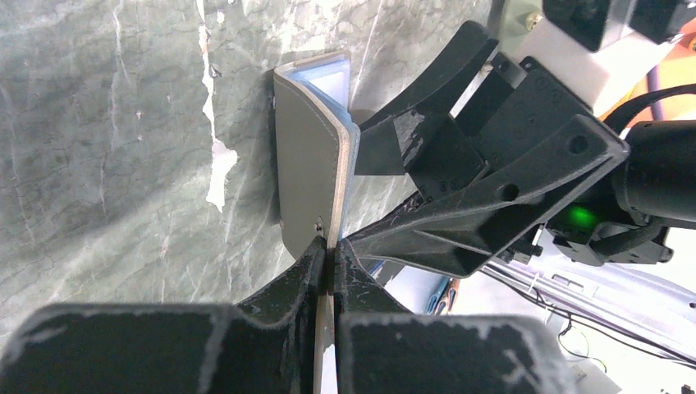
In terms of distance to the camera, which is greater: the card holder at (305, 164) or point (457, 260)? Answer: point (457, 260)
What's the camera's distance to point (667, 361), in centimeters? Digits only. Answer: 69.8
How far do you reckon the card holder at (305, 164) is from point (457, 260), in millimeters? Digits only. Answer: 103
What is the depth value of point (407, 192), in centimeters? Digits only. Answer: 42.1
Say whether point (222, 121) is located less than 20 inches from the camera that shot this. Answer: Yes.
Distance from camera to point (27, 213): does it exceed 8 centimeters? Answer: Yes.
